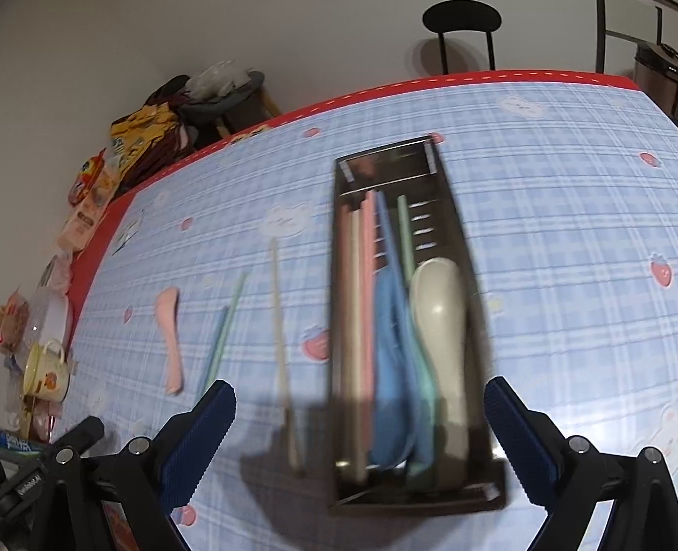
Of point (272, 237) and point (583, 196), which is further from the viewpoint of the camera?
point (272, 237)

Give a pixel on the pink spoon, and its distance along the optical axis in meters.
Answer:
(168, 335), 0.300 meters

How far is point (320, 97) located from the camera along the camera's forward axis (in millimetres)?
1133

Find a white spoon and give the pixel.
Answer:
[441,320]

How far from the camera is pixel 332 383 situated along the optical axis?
0.174 m

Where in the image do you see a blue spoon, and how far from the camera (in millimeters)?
(391, 360), 190 millimeters

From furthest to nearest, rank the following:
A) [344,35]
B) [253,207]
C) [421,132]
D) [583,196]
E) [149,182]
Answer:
1. [344,35]
2. [149,182]
3. [253,207]
4. [421,132]
5. [583,196]

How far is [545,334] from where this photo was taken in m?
0.173

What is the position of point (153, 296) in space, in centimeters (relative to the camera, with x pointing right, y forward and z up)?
(-25.4, 36.6, -2.5)

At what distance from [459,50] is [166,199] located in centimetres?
110.8

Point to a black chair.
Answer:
[461, 25]

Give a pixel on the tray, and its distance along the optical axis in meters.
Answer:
(338, 320), 0.196 meters

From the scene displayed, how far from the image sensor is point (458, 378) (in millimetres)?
165

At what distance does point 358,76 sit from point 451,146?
3.246ft

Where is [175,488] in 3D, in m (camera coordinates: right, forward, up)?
(-0.044, 0.057, -0.054)

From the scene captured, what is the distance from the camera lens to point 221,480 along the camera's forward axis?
0.203 meters

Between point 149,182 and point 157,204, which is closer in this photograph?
point 157,204

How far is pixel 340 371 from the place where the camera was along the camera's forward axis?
0.588 feet

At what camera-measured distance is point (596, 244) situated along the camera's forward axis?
7.27 inches

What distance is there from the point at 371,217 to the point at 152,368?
29.4cm

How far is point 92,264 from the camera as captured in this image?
0.552m

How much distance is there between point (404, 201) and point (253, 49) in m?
1.141
